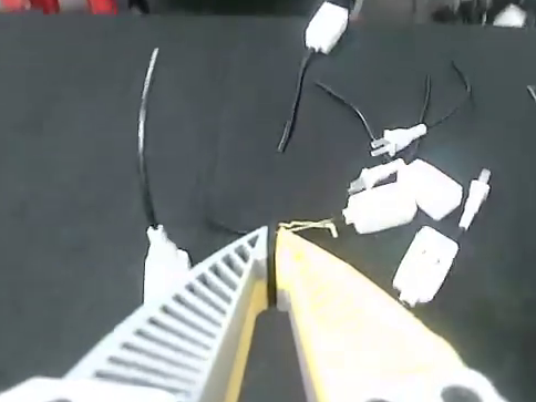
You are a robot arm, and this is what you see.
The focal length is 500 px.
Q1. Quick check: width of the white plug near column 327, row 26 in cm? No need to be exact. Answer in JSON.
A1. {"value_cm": 4}

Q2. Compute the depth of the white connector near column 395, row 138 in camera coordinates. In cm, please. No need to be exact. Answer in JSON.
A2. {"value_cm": 46}

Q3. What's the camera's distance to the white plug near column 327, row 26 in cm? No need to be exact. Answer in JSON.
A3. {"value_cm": 53}

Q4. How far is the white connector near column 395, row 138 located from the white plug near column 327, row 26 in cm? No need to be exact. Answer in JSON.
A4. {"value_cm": 15}

